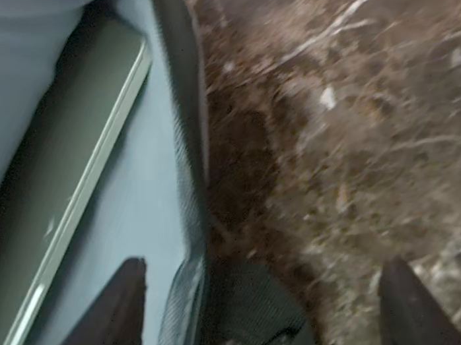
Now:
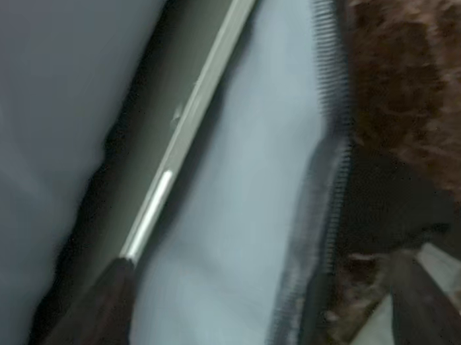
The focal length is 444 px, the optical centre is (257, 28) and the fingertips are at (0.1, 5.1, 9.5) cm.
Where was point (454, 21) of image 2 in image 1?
[285, 111]
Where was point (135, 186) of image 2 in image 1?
[2, 306]
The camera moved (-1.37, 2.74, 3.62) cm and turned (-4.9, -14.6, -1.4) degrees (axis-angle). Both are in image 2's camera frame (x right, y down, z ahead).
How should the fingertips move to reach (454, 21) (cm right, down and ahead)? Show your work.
In image 1: (285, 111)
Lens distortion: small, but non-square pixels can throw off triangulation
Depth ≈ 20.8 cm
Right of the camera = (x − centre x) × depth ÷ focal length = (454 − 257) × 20.8 ÷ 444 = 9.2 cm
Down from the camera = (y − centre y) × depth ÷ focal length = (21 − 28) × 20.8 ÷ 444 = -0.3 cm
From the fingertips = (right, down, depth) − fingertips = (9.2, -0.3, 20.8) − (0.1, 5.1, 9.5) = (9.1, -5.4, 11.3) cm
Between the fingers? no
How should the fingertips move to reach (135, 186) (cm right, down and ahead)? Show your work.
In image 1: (2, 306)
Lens distortion: small, but non-square pixels can throw off triangulation
Depth ≈ 18.8 cm
Right of the camera ≈ -5.2 cm
Down from the camera ≈ 6.2 cm
From the fingertips = (right, down, depth) − fingertips = (-5.2, 6.2, 18.8) − (0.1, 5.1, 9.5) = (-5.3, 1.1, 9.3) cm
Between the fingers? no
